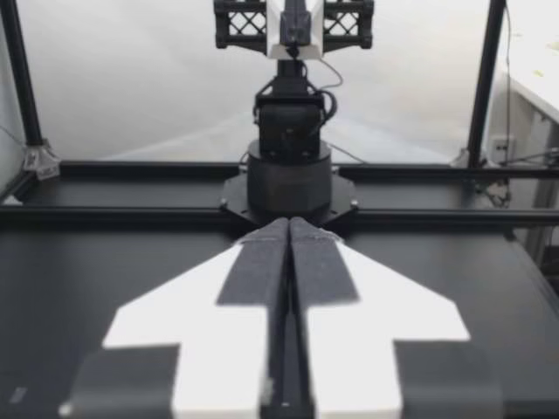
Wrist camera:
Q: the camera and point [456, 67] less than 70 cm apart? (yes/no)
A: no
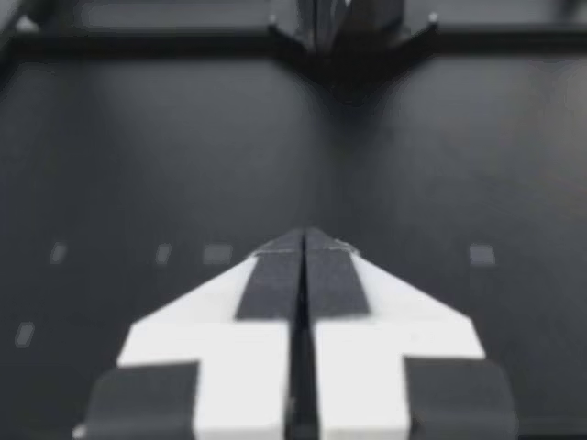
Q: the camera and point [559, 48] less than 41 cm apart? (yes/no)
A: no
